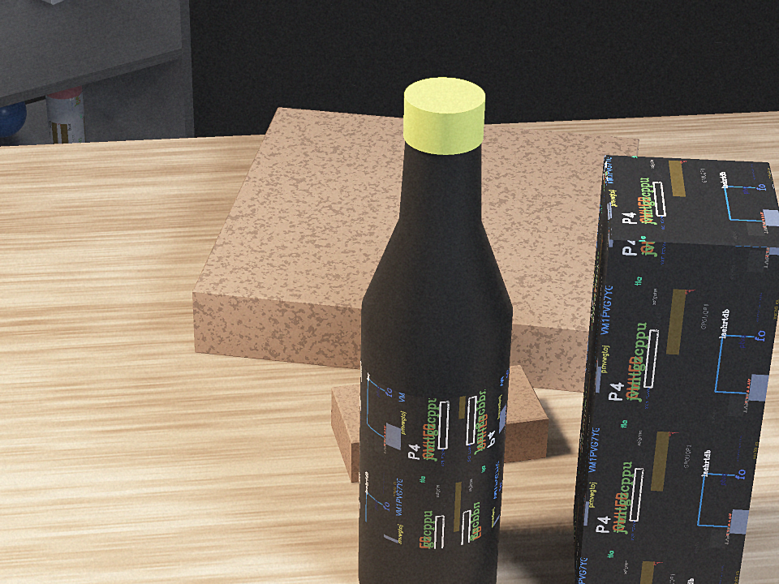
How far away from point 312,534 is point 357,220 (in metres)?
0.220

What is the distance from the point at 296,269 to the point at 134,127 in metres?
1.637

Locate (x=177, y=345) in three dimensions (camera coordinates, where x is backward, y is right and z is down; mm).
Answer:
(-985, -108, 27)

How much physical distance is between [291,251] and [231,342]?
5.8 centimetres

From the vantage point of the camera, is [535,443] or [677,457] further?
[535,443]

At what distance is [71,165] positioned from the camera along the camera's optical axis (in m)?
1.147

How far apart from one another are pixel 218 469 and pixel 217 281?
0.113 metres

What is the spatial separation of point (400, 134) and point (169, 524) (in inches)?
12.98

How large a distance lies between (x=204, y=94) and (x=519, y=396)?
186.5 centimetres

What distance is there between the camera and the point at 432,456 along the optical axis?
2.505 ft

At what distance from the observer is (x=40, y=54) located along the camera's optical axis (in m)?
2.369

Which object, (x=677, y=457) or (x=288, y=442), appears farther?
(x=288, y=442)

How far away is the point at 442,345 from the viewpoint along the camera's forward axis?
73.6 cm

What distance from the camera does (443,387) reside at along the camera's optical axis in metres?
0.746

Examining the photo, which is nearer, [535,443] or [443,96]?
[443,96]

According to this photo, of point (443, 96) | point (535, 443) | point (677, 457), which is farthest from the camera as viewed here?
point (535, 443)

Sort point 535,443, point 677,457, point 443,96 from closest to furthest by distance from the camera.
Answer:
point 443,96
point 677,457
point 535,443

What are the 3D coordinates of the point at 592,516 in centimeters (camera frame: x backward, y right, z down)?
(-78.8, 8.3, 9.2)

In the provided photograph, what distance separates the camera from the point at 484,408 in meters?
0.760

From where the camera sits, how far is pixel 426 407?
0.751 meters

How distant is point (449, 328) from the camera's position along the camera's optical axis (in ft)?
2.412

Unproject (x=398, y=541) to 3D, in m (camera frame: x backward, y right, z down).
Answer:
(-0.790, 0.004, 0.102)

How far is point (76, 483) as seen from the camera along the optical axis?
88.6cm
